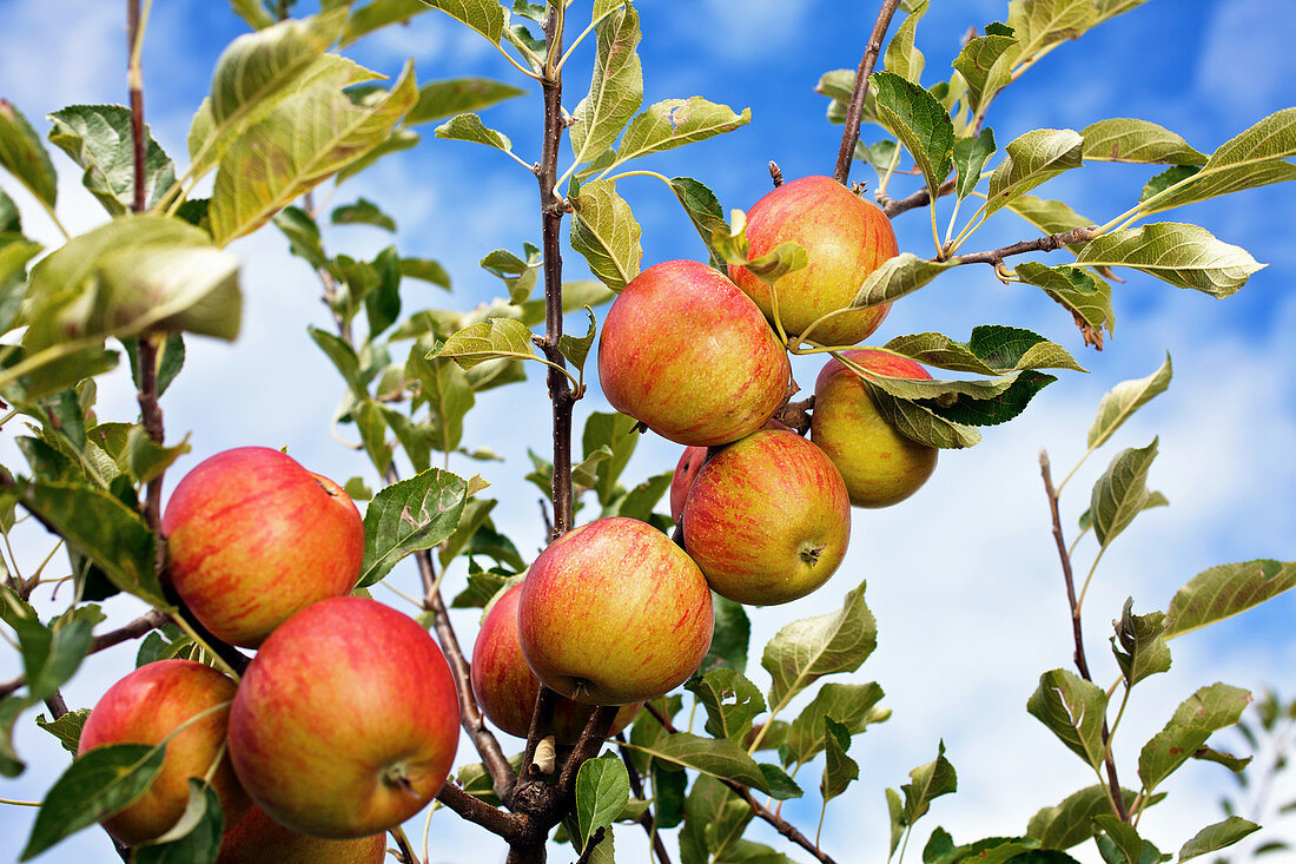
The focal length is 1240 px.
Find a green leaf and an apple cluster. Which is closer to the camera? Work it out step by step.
Green leaf: pixel (299, 146), depth ≈ 36.1 cm
Apple cluster: pixel (727, 461), depth ≈ 49.1 cm
Depths: 36.1 < 49.1
Closer to the camera: green leaf
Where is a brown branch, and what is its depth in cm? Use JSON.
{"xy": [1076, 624], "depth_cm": 59.8}
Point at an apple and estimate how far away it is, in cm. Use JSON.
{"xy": [344, 719], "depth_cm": 36.6}
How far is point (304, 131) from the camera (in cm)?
36.1
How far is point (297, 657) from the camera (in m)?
0.37
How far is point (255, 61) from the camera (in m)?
0.35
